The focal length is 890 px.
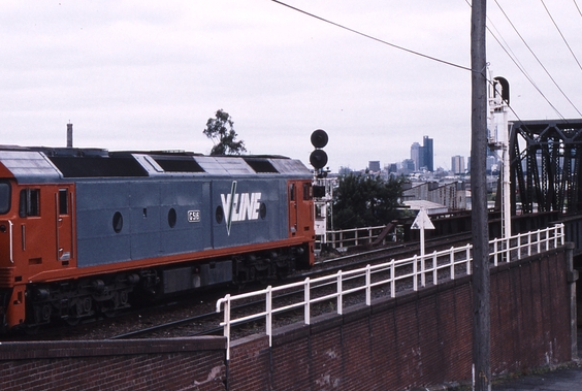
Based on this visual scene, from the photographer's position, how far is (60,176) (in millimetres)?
17361

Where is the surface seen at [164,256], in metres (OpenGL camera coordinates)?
(-2.96, -1.42, -20.64)

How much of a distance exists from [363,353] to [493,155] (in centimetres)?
1731

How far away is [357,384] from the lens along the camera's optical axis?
1887 centimetres

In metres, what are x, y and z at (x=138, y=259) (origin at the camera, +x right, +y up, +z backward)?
(-3.41, -1.43, -19.74)

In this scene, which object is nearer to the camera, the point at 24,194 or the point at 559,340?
the point at 24,194

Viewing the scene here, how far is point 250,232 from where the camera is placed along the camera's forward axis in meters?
24.4

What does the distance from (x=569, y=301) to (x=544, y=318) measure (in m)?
5.67

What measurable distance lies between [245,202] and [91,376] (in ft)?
41.4

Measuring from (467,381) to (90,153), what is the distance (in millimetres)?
12698

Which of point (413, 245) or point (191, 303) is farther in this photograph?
point (413, 245)

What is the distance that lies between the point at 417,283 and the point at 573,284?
20.7 m

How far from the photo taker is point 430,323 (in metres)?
23.2

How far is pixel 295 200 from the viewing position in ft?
88.9

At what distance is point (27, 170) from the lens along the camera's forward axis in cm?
1662

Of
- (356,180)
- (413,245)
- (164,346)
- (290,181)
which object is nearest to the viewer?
(164,346)

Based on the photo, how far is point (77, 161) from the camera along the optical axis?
1818 cm

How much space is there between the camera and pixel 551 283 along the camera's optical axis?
37679mm

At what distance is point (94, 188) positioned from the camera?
18306mm

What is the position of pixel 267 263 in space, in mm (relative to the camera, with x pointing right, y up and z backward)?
(-677, -1983, -25743)

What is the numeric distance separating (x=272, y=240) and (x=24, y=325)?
1028 centimetres

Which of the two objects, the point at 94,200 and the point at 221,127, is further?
the point at 221,127

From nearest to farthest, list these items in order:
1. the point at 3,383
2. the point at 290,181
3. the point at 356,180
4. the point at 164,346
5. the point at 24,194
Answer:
the point at 3,383 < the point at 164,346 < the point at 24,194 < the point at 290,181 < the point at 356,180
